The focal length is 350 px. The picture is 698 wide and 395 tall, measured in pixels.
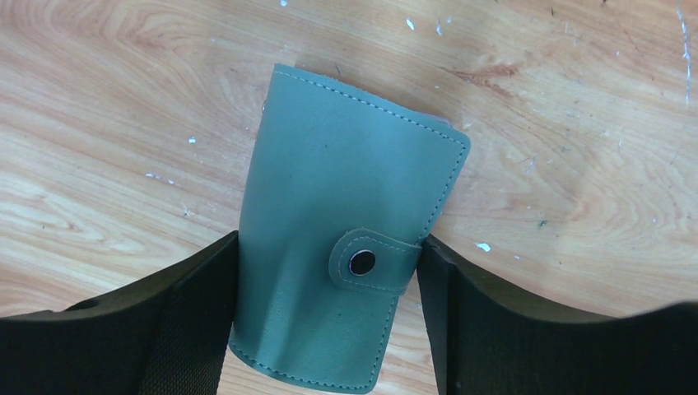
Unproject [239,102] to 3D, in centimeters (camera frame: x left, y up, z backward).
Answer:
(4.3, 3.8, -14.4)

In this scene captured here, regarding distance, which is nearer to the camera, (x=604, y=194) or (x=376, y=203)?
(x=376, y=203)

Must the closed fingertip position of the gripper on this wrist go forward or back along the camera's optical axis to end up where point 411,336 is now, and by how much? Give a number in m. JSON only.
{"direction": "forward", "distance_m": 0.019}

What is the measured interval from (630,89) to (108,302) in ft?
0.60

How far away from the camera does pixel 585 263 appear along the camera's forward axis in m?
0.15

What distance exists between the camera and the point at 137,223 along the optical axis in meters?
0.16

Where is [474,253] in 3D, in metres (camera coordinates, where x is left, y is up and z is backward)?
(-0.057, -0.026, -0.155)

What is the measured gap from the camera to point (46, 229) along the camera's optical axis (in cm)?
16.4

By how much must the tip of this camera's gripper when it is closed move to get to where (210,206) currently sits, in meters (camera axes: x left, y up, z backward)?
(0.054, 0.015, -0.007)

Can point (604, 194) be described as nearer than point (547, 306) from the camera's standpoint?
No

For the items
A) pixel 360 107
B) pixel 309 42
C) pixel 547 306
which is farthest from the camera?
pixel 309 42

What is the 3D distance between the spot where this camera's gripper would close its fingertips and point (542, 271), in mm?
94

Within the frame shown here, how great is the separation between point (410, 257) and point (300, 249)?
0.128ft

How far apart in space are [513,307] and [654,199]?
0.12m

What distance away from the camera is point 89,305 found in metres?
0.07

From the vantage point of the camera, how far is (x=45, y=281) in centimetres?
17.2

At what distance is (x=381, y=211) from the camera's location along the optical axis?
12.0 centimetres

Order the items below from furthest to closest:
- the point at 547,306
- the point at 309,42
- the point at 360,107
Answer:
1. the point at 309,42
2. the point at 360,107
3. the point at 547,306

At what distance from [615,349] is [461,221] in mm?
111

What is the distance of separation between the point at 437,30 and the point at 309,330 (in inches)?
4.68

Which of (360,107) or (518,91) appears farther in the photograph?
(518,91)

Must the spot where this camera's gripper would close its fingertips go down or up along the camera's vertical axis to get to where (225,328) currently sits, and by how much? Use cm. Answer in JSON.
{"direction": "down", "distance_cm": 2.5}

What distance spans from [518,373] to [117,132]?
0.544 feet

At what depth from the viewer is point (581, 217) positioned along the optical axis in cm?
14.8

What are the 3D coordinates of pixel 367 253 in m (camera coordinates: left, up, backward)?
(-0.007, -0.020, -0.120)

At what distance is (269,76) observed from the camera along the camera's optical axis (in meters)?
0.14

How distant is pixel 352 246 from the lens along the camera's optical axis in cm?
11.8
